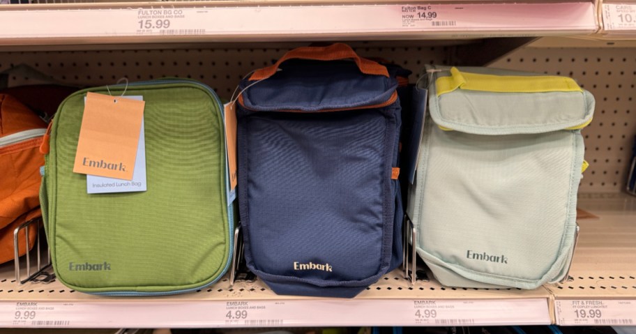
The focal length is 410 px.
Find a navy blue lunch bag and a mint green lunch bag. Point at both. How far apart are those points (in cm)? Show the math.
Navy blue lunch bag: pixel (320, 173), depth ≈ 45.4 cm
Mint green lunch bag: pixel (499, 177), depth ≈ 45.7 cm
Gap in the image plane ≈ 20.1 cm
Depth gap = 45.7 − 45.4 = 0.3 cm
Straight-line distance = √(gap in the image plane² + depth gap²) = √(20.1² + 0.3²) = 20.1 cm
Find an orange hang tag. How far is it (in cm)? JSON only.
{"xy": [231, 141], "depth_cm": 45.6}
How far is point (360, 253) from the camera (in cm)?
45.2
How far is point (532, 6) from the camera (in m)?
0.397
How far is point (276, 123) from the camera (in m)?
0.454
